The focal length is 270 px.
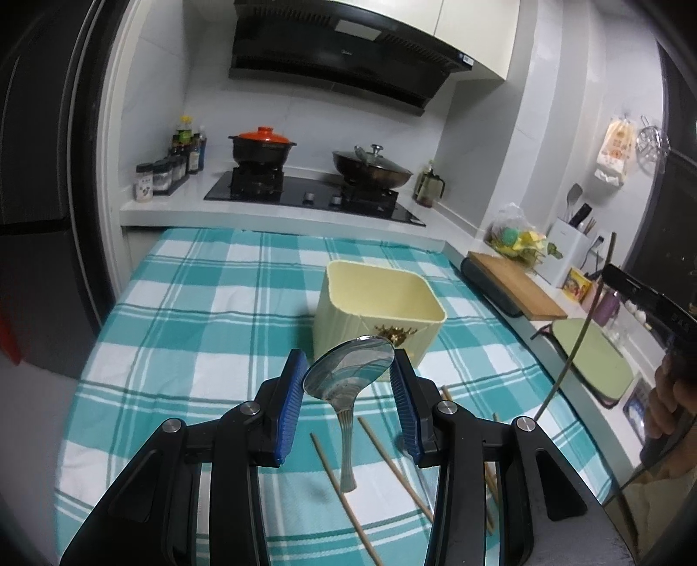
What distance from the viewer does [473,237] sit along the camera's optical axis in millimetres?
1001

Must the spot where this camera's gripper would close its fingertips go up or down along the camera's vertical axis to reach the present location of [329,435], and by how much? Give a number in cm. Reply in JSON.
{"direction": "down", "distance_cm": 14.3}

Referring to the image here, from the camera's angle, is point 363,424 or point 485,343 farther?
point 485,343

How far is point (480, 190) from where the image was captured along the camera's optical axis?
0.96 metres

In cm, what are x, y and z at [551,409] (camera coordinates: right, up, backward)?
(40.6, -23.9, -37.7)

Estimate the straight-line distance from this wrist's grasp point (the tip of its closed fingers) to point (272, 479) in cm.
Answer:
20.9

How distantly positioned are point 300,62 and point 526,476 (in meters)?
1.17

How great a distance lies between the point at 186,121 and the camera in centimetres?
78.7

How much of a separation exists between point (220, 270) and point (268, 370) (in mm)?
271

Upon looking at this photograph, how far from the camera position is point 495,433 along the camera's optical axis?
64mm

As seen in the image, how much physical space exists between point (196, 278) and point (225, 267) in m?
0.07

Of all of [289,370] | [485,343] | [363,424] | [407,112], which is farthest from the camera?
[407,112]

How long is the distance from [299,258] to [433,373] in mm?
392

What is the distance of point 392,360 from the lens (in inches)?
4.32

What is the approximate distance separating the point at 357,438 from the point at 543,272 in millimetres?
973

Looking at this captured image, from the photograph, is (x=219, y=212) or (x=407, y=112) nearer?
(x=219, y=212)

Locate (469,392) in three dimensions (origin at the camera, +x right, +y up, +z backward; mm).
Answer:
(207, -174, -396)

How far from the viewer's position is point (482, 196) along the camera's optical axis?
949 millimetres

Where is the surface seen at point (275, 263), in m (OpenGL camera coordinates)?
(-0.157, 0.055, -0.583)

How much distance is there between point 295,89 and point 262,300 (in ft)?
3.25

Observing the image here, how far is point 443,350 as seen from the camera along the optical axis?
469mm

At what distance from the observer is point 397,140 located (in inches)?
45.70

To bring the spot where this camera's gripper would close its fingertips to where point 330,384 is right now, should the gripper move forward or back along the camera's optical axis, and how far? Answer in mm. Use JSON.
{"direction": "back", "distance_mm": 28}

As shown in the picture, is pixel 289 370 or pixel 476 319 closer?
pixel 289 370

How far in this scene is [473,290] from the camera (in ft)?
2.38

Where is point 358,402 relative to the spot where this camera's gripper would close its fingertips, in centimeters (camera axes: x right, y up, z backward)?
(1.7, -12.0, -21.1)

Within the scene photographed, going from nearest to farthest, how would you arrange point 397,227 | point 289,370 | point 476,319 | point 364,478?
point 289,370, point 364,478, point 476,319, point 397,227
